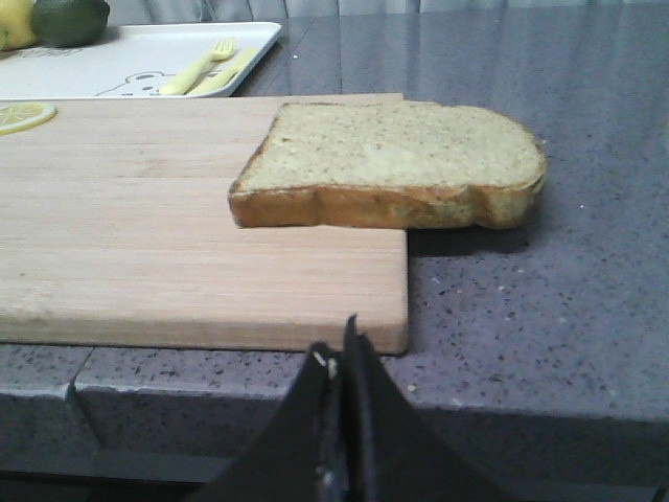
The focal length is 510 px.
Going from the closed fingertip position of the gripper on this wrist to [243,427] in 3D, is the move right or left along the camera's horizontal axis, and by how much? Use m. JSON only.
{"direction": "left", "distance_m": 0.034}

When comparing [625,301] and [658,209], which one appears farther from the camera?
[658,209]

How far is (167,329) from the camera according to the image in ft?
0.629

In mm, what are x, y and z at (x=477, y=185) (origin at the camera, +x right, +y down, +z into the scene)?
(63, -23, 222)

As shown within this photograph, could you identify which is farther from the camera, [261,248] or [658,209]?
[658,209]

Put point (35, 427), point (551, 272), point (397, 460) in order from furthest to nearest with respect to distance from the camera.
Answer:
point (551, 272)
point (35, 427)
point (397, 460)

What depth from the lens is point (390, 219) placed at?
227 mm

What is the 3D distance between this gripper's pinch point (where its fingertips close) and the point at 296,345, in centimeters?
7.4

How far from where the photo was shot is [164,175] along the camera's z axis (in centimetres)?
28.7

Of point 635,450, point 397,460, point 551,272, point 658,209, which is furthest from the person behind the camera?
point 658,209

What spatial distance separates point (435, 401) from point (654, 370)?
0.248 ft

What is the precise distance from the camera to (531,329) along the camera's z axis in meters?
0.193

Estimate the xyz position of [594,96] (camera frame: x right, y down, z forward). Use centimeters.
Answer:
(19.9, -10.7, 39.2)

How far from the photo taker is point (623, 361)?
7.03 inches

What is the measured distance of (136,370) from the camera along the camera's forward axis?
0.188 meters

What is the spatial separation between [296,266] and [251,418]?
0.061 m

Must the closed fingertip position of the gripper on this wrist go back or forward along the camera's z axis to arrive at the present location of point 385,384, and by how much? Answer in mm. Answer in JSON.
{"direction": "back", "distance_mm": 25}

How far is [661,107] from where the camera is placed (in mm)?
368

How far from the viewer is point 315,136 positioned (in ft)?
0.913

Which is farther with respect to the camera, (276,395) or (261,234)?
(261,234)

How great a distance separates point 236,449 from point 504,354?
10.2cm

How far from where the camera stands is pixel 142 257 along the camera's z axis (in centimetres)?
22.2

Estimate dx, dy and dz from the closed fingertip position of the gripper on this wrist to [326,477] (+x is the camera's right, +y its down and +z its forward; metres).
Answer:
(-0.004, -0.001, -0.050)

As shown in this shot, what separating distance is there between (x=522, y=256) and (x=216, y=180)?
0.523 feet

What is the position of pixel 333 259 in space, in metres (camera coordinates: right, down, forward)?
(0.001, 0.009, 0.213)

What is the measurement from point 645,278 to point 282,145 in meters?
0.177

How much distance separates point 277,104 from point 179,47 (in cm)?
27.7
